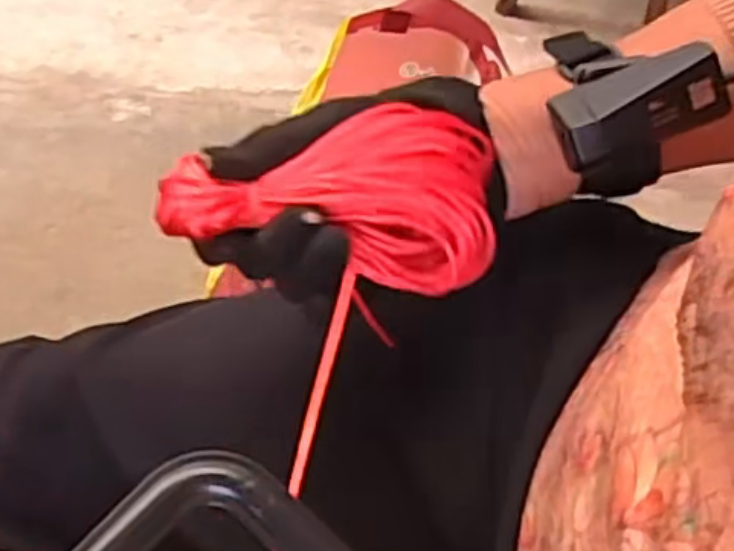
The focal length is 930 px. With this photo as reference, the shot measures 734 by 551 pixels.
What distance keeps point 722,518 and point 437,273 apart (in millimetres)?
169

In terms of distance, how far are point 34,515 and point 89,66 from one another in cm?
66.8

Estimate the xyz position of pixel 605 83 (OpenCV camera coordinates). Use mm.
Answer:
(99, -81, 390)

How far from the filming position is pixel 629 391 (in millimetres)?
317

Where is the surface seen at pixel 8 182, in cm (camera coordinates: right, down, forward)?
(-39.7, -10.4, 101.2)

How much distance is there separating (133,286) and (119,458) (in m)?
0.465

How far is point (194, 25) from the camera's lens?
1185 millimetres

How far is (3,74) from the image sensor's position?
1.083 meters

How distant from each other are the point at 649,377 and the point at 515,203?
0.484 feet

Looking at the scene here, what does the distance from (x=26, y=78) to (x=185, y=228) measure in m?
0.818

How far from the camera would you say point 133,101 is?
3.566ft

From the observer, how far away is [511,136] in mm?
420

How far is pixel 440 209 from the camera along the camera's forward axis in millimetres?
382

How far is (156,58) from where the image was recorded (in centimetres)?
113.8

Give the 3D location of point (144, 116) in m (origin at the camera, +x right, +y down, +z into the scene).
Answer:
(-0.265, -0.189, 1.084)

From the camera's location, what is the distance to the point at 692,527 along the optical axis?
0.267 metres

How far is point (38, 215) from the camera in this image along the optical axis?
1.003 meters
